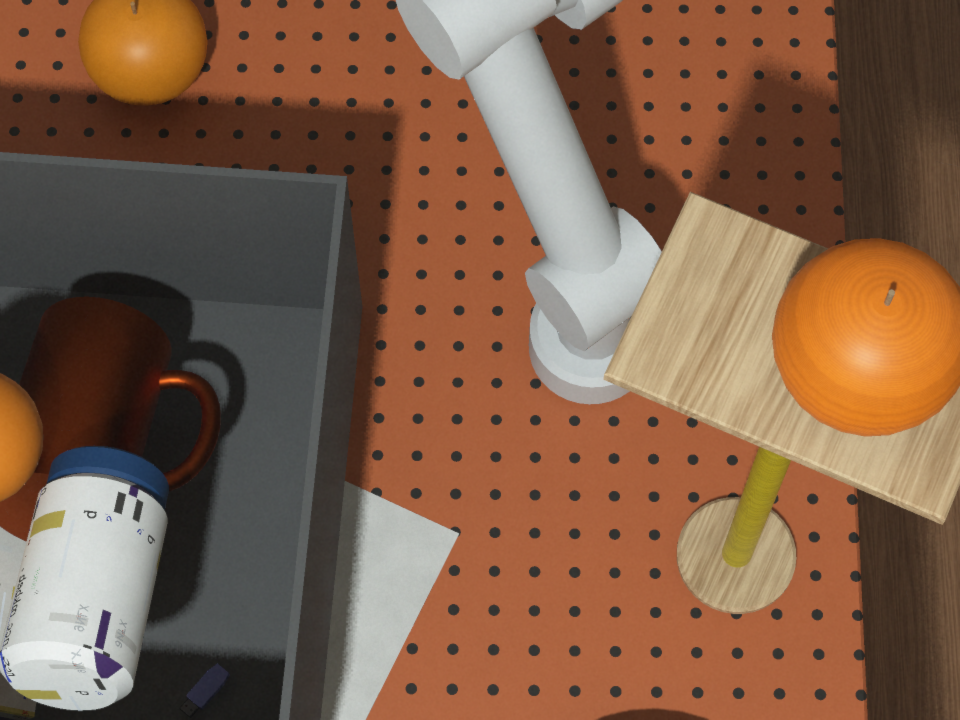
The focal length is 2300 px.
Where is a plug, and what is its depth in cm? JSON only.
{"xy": [204, 690], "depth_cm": 120.7}
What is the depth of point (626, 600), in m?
1.23
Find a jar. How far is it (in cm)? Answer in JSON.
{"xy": [86, 580], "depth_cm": 105.0}
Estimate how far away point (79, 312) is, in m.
1.19
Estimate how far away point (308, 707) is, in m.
1.13
